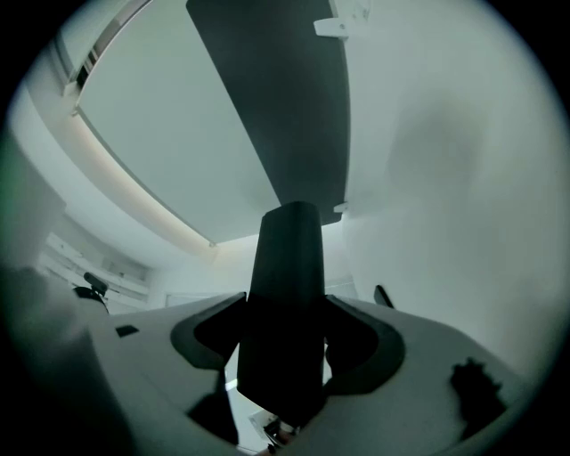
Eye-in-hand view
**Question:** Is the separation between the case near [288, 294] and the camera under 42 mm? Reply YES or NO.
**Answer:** NO

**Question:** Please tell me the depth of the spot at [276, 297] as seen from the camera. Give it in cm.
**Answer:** 9.7 cm

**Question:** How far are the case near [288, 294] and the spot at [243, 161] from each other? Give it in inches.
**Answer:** 20.1 in

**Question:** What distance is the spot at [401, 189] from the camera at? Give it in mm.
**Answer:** 189 mm

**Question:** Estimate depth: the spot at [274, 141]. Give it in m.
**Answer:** 0.309 m

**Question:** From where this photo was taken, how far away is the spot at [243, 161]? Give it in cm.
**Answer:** 47.7 cm

